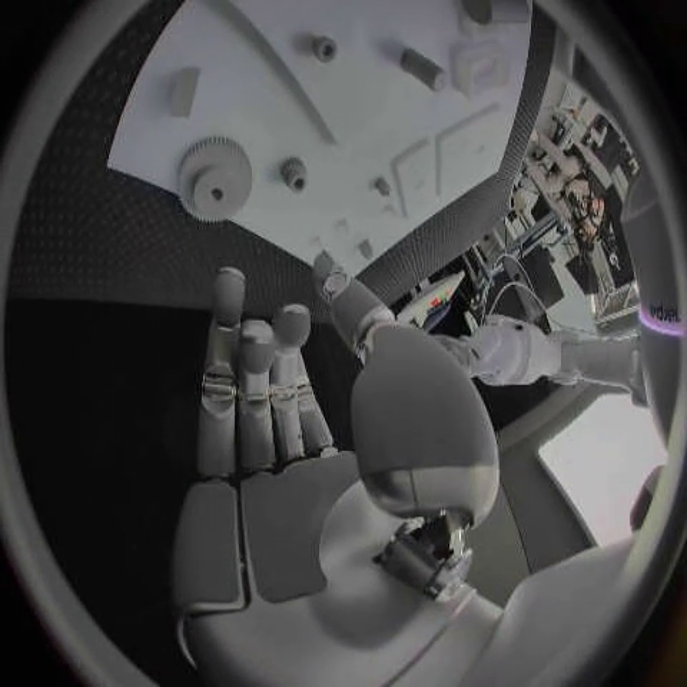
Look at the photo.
- camera depth of pixel <484, 193>: 30.6 cm
- far object pixel <252, 145> vs pixel <348, 148>: Pixel <348, 148>
- point-to-point distance pixel <484, 193>–pixel <348, 148>: 37.1 cm
- pixel <450, 251> or pixel <477, 223> in front: Pixel <477, 223>
- distance camera to pixel <420, 264>: 50.7 cm
